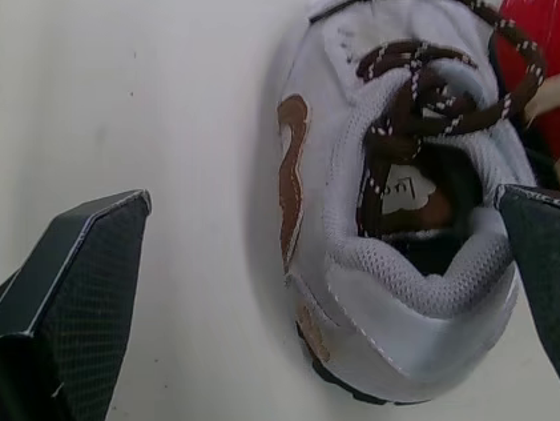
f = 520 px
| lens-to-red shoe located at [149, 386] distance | not in the image |
| small white shoe position in the image | [347, 308] |
| the surface at [123, 141] to the surface at [71, 185] dist | 1.0 inches |
